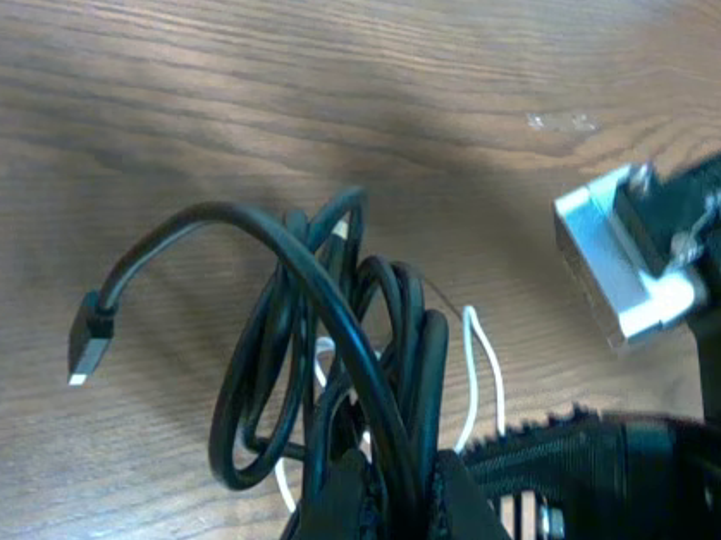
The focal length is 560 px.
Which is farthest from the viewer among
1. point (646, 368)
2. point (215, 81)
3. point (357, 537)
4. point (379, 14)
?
point (646, 368)

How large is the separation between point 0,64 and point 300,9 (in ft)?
0.550

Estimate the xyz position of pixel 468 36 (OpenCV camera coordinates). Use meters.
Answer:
(0.083, -0.177, 0.423)

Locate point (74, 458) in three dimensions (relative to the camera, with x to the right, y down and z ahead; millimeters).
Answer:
(-114, 76, 230)

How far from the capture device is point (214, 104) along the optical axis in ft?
1.002

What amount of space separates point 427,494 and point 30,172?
9.47 inches

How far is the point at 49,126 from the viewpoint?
26.2 cm

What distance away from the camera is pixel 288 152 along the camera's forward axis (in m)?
0.319

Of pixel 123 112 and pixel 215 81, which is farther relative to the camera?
pixel 215 81

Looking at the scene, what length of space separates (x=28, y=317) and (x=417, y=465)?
21.0 centimetres

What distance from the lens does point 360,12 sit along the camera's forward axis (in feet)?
1.235

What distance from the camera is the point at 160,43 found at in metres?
0.300

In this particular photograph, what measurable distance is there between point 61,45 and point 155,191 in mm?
80

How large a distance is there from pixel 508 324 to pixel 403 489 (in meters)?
0.294

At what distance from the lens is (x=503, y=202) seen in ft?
1.283

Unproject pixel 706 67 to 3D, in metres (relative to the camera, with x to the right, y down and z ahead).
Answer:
(0.397, -0.232, 0.614)

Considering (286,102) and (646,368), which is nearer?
(286,102)

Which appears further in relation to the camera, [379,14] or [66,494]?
[379,14]

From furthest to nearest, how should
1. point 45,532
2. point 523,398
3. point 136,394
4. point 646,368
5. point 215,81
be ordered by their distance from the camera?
point 646,368 > point 523,398 > point 215,81 > point 136,394 > point 45,532

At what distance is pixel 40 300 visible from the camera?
241 millimetres

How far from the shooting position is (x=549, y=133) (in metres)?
0.440

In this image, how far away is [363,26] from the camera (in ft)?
1.226

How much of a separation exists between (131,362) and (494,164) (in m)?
0.272
